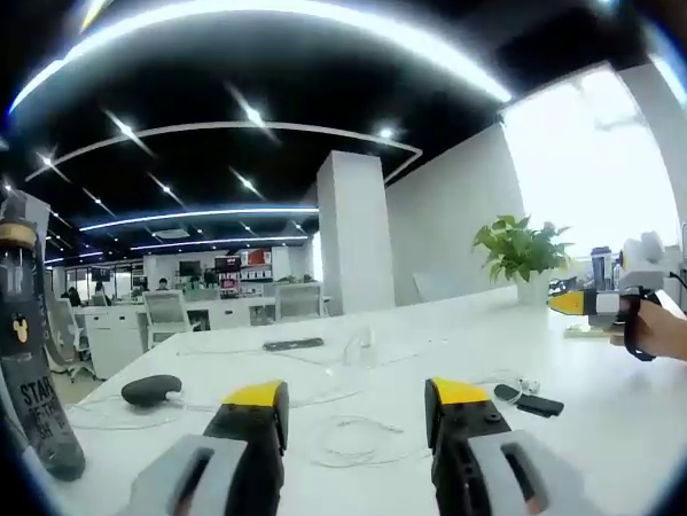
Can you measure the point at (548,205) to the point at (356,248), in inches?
83.7 in
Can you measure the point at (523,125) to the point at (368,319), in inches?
100.4 in
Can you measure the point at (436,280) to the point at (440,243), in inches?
60.8 in
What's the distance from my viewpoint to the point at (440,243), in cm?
283.0 cm
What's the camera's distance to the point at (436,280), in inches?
57.2 in
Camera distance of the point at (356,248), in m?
2.757 m
